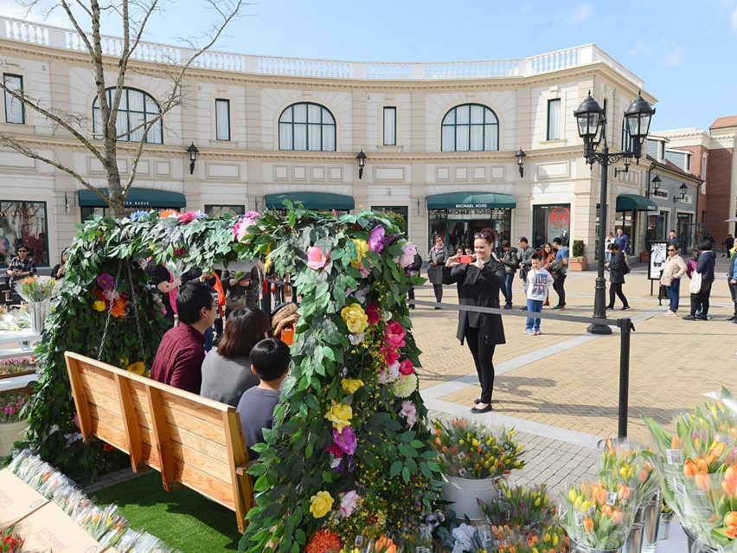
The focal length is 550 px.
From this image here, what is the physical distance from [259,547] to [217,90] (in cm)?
2495

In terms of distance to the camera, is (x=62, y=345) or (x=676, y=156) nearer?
(x=62, y=345)

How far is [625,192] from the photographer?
28.8 metres

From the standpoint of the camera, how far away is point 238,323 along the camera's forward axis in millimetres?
3903

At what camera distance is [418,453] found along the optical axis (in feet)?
10.5

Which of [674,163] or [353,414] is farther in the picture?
[674,163]

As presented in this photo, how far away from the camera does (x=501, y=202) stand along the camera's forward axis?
2658 centimetres

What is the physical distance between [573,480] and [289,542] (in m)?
1.44

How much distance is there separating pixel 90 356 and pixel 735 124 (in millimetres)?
53213

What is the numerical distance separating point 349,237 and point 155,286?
3.46 meters

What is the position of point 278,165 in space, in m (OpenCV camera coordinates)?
(-4.32, -5.34, 26.25)

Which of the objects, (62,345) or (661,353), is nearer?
(62,345)

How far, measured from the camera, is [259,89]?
25.6 meters

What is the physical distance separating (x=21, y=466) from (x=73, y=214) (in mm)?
20957

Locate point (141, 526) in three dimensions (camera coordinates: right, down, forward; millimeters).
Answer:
(-1698, 1869, 4051)

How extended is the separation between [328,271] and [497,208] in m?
25.6

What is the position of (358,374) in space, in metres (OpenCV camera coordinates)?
(-0.06, 0.54, 3.02)

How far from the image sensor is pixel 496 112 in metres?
27.0

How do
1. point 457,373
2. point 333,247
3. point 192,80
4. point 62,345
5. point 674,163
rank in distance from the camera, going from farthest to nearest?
point 674,163 → point 192,80 → point 457,373 → point 62,345 → point 333,247

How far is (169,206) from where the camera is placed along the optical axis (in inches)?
954

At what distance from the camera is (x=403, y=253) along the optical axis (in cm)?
303

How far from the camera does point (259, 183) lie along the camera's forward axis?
26.0 meters

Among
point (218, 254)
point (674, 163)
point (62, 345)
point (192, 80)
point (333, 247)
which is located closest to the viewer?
point (333, 247)
